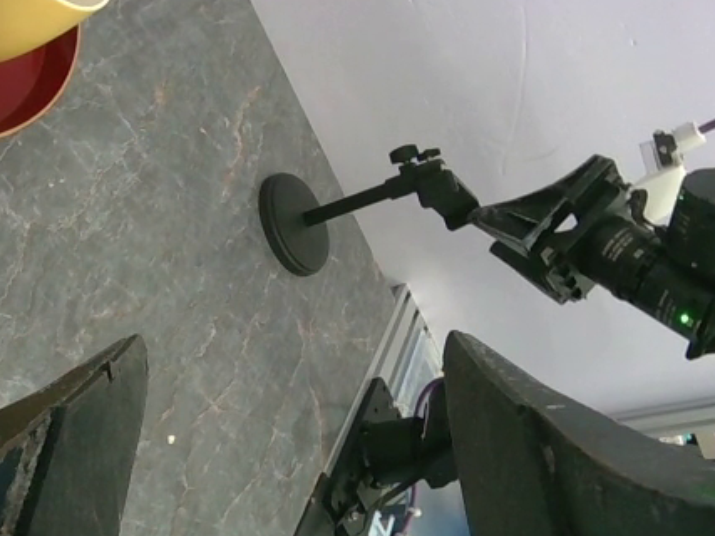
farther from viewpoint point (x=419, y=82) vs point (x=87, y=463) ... point (x=419, y=82)
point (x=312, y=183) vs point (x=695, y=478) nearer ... point (x=695, y=478)
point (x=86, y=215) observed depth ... 44.1 cm
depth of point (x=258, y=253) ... 62.6 cm
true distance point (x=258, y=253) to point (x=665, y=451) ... 55.7 cm
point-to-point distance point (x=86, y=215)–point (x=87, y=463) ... 37.2 cm
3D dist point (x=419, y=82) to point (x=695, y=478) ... 76.8 cm
